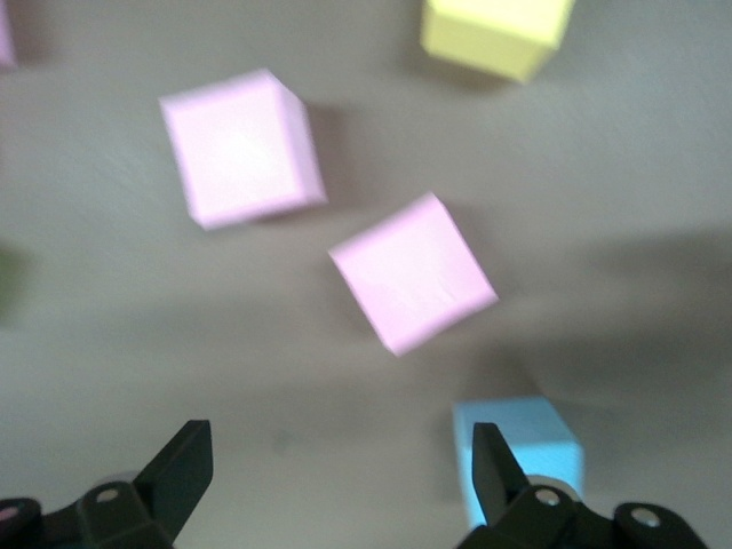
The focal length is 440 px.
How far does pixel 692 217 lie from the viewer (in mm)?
263

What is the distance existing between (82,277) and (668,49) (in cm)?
39.6

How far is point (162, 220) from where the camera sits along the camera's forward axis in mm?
295

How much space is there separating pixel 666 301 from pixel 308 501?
0.277 metres

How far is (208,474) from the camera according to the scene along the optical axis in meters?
0.150

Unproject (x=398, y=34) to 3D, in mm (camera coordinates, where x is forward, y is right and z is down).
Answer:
(261, 17, -145)

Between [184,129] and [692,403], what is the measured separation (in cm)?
34.4

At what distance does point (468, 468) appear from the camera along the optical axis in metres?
0.302

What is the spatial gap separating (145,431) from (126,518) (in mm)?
261

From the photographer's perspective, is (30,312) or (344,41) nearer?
(344,41)

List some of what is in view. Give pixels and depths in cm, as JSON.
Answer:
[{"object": "light-blue cube", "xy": [520, 439], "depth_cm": 24.3}]

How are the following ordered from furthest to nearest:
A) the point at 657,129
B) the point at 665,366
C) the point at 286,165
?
the point at 665,366, the point at 657,129, the point at 286,165

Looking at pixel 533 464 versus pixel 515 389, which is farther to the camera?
pixel 515 389

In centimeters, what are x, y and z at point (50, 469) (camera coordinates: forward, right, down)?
(33.7, -24.4, 14.6)

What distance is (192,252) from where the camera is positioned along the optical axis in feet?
0.974

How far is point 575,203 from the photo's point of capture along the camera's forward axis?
26.8 cm

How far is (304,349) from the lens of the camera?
301 mm

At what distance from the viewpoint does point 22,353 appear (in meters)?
0.322
